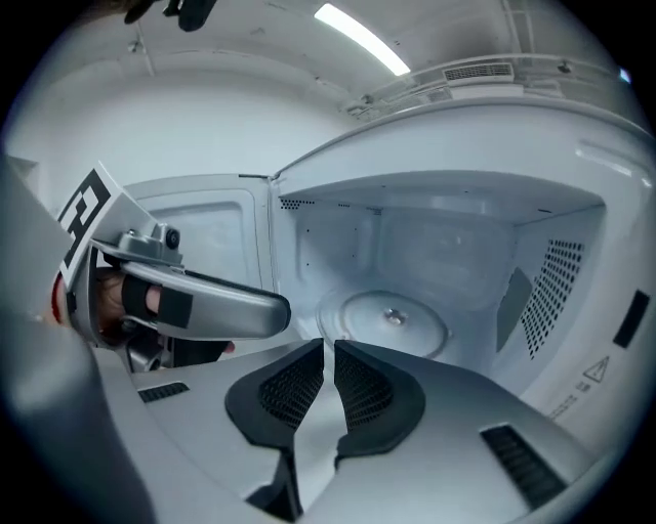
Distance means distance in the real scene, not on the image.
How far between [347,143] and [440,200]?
0.218 m

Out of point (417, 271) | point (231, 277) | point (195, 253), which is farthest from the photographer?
point (417, 271)

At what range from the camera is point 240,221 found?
196 mm

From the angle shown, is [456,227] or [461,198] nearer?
[461,198]

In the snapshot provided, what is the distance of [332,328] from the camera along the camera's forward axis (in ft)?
0.723

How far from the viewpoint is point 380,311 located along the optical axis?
258 mm

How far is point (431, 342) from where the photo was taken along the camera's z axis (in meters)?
0.181

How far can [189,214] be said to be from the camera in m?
0.154

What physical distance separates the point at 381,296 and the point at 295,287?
0.172 m

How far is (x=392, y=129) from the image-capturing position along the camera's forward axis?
62 millimetres

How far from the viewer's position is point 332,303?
0.920ft

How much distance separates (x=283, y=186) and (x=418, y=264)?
0.315 m

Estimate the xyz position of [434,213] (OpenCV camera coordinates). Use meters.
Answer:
(0.203, -0.094, 0.262)

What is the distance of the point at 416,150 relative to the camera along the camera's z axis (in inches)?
2.25

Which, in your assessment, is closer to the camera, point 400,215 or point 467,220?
point 467,220

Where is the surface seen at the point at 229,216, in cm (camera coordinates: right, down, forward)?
(-13.6, -6.1, 18.6)

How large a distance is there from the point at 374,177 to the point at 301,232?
19.3 centimetres
